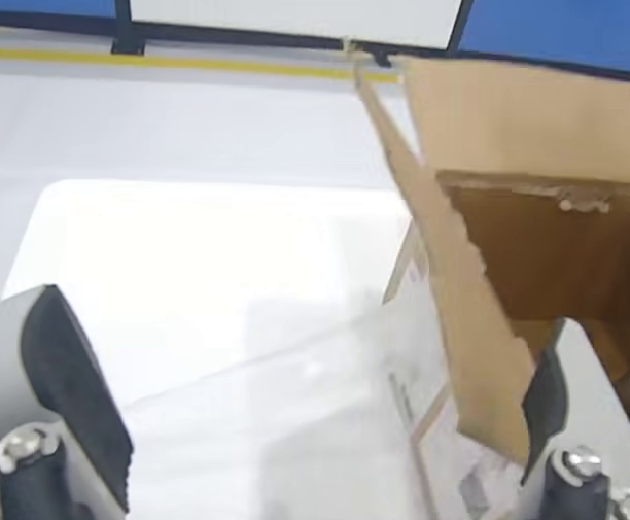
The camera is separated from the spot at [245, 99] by 203 centimetres.
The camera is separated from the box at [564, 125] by 40 centimetres.
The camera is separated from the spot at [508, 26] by 235 centimetres.
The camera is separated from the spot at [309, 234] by 53 centimetres.
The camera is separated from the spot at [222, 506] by 32 centimetres.
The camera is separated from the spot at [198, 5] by 213 centimetres.
